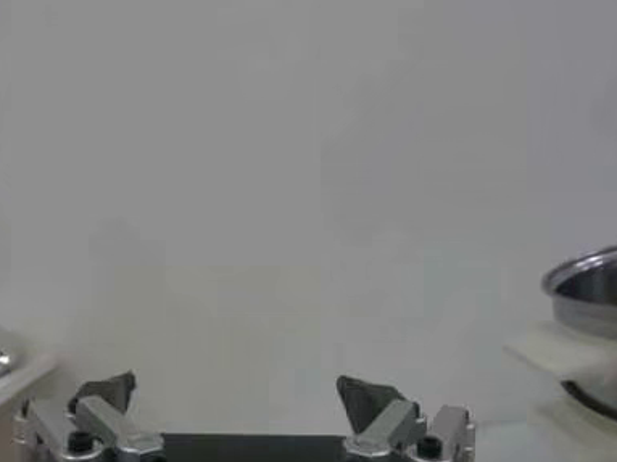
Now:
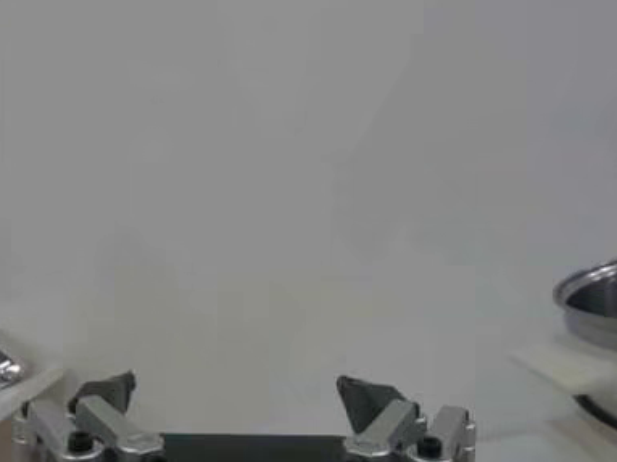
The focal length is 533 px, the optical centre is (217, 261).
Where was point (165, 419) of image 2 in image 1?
[161, 414]
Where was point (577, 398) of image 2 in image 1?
[564, 384]
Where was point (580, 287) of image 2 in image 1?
[569, 276]
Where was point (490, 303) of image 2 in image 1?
[479, 294]
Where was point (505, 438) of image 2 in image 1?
[493, 428]
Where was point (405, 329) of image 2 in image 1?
[395, 320]
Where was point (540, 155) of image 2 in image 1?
[530, 146]
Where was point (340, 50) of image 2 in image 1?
[332, 41]
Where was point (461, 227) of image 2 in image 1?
[451, 218]
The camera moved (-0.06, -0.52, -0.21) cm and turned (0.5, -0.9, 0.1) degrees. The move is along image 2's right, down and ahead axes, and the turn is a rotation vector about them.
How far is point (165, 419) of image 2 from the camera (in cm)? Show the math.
Same point in image 1: (161, 414)
Lens distortion: small
Without the rotation = (161, 414) rotated by (-0.5, 0.9, -0.1) degrees = (170, 419)
Shift in x = 170 - 165 = 5 px, too small to triangulate
Depth by eye ≈ 74.8 cm
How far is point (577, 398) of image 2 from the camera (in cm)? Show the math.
Same point in image 1: (564, 384)
Lens distortion: small
Without the rotation = (564, 384) rotated by (-0.5, 0.9, -0.1) degrees = (577, 390)
Shift in y = 390 - 398 = -8 px, too small to triangulate
Depth by eye ≈ 37.9 cm
